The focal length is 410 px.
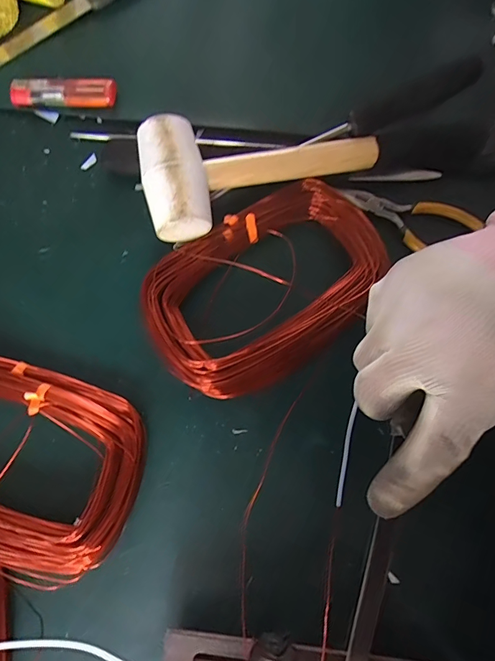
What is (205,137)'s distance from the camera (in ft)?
1.10

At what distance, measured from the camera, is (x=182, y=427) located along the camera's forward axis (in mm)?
295

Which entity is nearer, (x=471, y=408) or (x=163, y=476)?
(x=471, y=408)

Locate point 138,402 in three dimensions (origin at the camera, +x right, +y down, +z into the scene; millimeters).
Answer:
(-80, 53, 301)

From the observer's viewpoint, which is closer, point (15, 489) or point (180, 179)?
point (180, 179)

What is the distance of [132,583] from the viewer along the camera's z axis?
0.28 meters

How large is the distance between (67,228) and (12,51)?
0.19 metres

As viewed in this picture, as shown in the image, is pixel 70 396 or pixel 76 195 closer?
pixel 70 396

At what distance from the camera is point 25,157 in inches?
13.81

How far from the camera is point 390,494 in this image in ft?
0.62

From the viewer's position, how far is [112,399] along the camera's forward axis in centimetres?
29.1

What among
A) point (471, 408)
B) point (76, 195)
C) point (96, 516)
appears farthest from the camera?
point (76, 195)

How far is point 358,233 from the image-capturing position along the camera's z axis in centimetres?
30.0

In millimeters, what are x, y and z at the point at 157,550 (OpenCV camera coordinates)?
(-61, 150, 280)

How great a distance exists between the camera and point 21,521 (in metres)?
0.27

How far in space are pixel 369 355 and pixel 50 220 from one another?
0.28 m

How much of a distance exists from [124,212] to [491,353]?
27.7 centimetres

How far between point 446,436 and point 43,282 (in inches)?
11.85

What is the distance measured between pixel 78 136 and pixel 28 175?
0.05 meters

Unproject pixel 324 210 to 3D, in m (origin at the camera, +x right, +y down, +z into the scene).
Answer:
(0.058, -0.090, 0.309)

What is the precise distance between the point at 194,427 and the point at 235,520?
6.8cm

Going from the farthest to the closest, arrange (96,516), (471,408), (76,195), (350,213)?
(76,195) > (350,213) > (96,516) > (471,408)

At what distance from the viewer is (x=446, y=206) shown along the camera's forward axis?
0.32 metres
